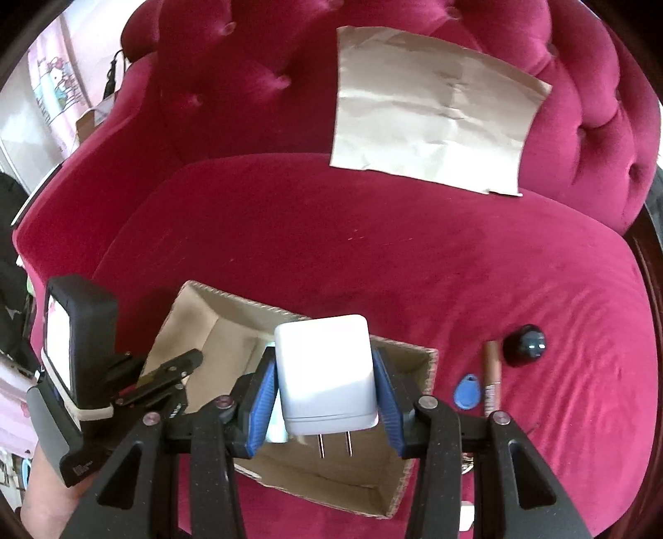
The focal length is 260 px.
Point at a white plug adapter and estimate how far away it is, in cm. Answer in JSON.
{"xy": [323, 356], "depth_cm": 10.1}
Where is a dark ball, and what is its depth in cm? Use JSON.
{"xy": [523, 347], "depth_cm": 17.9}
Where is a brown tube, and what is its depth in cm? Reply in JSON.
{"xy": [491, 348], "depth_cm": 20.2}
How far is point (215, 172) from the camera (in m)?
0.411
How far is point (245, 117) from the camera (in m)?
0.379
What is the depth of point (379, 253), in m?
0.280
